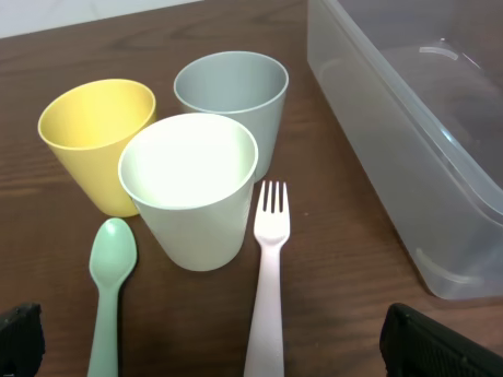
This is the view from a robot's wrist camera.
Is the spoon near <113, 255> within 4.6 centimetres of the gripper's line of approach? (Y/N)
N.
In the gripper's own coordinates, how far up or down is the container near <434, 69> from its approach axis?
Up 3.1 centimetres.
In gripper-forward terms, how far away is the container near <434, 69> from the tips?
Around 31.8 centimetres.
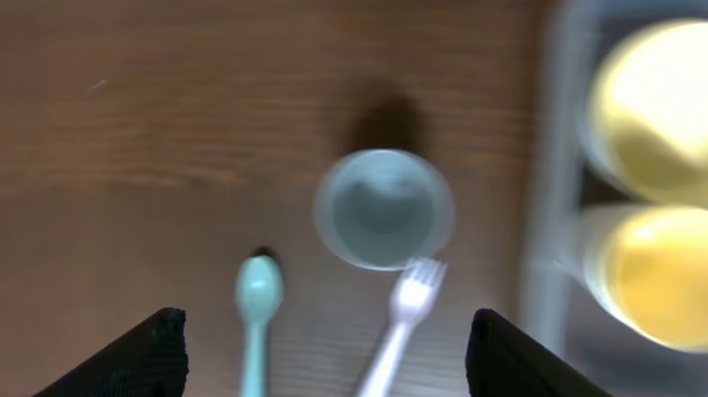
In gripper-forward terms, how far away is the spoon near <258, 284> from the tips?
Around 22.5 centimetres.
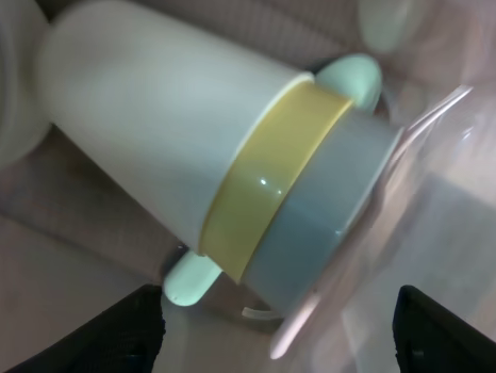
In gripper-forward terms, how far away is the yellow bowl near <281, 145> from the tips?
Around 2.2 centimetres.
